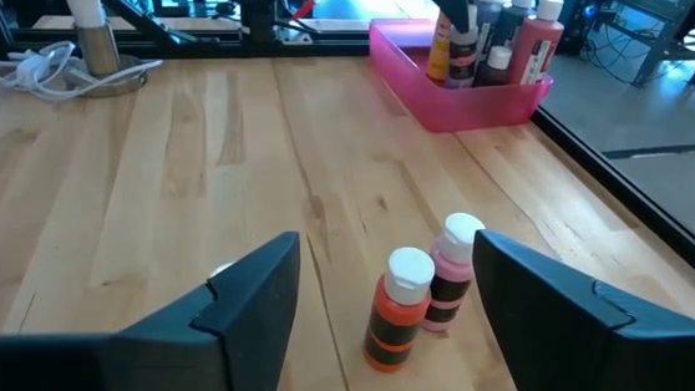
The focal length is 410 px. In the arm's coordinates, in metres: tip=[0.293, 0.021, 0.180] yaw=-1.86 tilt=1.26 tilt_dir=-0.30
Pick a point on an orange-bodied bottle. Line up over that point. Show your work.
Orange-bodied bottle: at (400, 308)
Going straight down, the gripper lands: below the picture
Offset right in the picture ~ 0.020 m
Offset up in the picture ~ 0.065 m
Picture right, in the arm's axes = (cos(yaw), sin(yaw)) = (cos(-1.86), sin(-1.86)) = (-0.285, -0.958)
Picture up, in the arm's axes = (-sin(yaw), cos(yaw)) = (0.958, -0.285)
Move = offset right * picture right + offset up * picture up = 0.020 * (-0.285, -0.958) + 0.065 * (0.958, -0.285) = (0.057, -0.038) m
Target = tip + move = (0.293, 0.021) + (0.057, -0.038) = (0.350, -0.017) m
Length of the move = sqrt(0.057**2 + (-0.038)**2) = 0.069 m
Lined up already (within 0.02 m)? 0.069 >= 0.02, so no
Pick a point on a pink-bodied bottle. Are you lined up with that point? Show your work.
Pink-bodied bottle: at (452, 247)
Going straight down, the gripper lands: below the picture
Offset right in the picture ~ 0.054 m
Offset up in the picture ~ 0.102 m
Picture right, in the arm's axes = (cos(yaw), sin(yaw)) = (cos(-1.86), sin(-1.86)) = (-0.285, -0.958)
Picture up, in the arm's axes = (-sin(yaw), cos(yaw)) = (0.958, -0.285)
Move = offset right * picture right + offset up * picture up = 0.054 * (-0.285, -0.958) + 0.102 * (0.958, -0.285) = (0.082, -0.081) m
Target = tip + move = (0.293, 0.021) + (0.082, -0.081) = (0.375, -0.060) m
Length of the move = sqrt(0.082**2 + (-0.081)**2) = 0.115 m
Lined up (within 0.02 m)? 0.115 >= 0.02, so no
